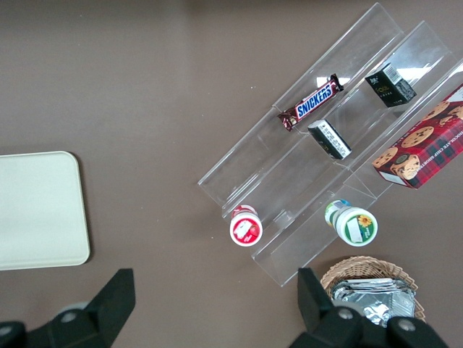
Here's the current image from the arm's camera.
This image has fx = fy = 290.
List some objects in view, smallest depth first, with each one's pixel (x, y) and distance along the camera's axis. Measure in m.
1. white bottle red label: [246, 228]; 0.434 m
2. small black box: [392, 88]; 0.459 m
3. chocolate candy bar: [291, 117]; 0.528 m
4. wicker basket: [360, 267]; 0.622 m
5. clear plastic tray: [289, 180]; 0.623 m

